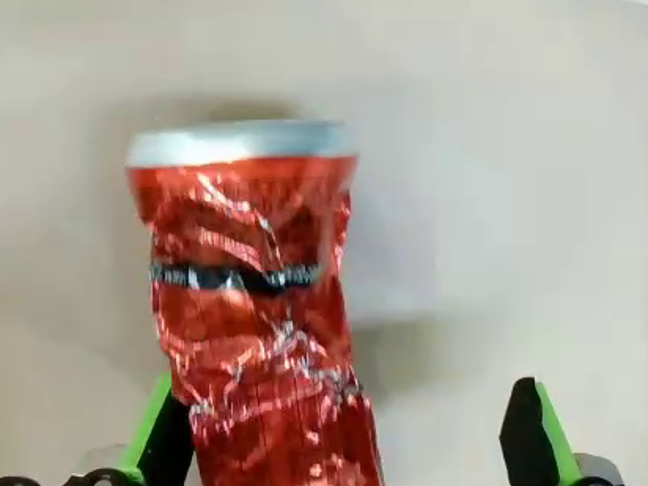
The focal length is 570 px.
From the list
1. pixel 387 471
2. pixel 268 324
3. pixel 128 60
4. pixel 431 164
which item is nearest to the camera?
pixel 268 324

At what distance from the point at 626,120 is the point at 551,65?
0.122 ft

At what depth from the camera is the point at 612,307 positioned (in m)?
0.190

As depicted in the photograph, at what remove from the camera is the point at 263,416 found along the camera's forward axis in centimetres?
11.6

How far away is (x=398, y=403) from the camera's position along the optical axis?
178 millimetres

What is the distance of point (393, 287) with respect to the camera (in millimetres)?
168

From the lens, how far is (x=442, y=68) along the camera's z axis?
0.156m

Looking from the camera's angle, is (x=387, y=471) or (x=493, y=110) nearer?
(x=493, y=110)

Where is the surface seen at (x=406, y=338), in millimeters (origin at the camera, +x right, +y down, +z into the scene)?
(25, 29, 173)

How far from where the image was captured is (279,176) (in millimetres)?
104

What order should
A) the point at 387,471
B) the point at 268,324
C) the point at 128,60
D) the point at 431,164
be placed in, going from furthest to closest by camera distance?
the point at 387,471 → the point at 431,164 → the point at 128,60 → the point at 268,324

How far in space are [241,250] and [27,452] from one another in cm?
10.9

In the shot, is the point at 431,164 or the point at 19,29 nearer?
the point at 19,29

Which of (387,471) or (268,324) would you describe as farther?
(387,471)

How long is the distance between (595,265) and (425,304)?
0.066m

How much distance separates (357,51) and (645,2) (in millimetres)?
110

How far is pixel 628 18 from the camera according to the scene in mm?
167

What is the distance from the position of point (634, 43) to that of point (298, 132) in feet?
0.454

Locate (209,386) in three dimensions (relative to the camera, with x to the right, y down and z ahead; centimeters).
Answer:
(-2.4, 3.0, 11.6)

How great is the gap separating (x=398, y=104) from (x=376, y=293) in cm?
5.5

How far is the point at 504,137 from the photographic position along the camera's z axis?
16.5 centimetres

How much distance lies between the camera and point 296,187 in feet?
0.347

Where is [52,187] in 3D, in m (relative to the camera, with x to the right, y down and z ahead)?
(-0.072, -0.015, 0.139)
